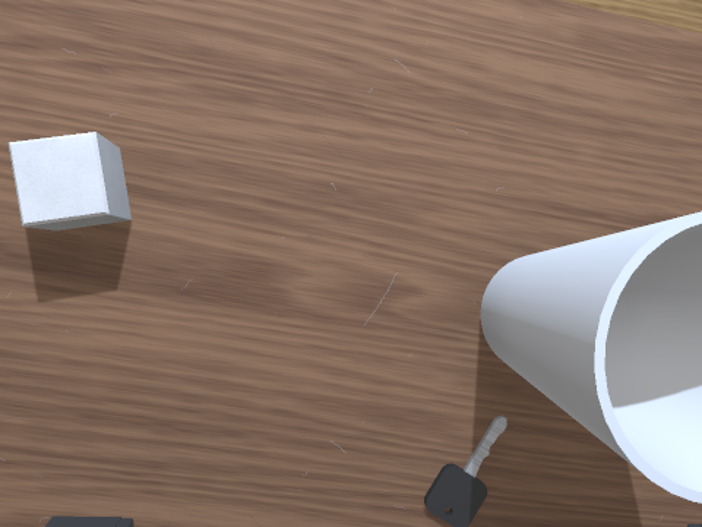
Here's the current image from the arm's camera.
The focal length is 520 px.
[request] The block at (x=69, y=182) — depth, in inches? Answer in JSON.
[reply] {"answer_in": 8}
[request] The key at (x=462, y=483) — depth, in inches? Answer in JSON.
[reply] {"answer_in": 10}
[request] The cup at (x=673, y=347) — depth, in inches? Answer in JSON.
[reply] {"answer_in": 8}
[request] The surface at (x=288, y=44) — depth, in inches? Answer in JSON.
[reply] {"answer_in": 10}
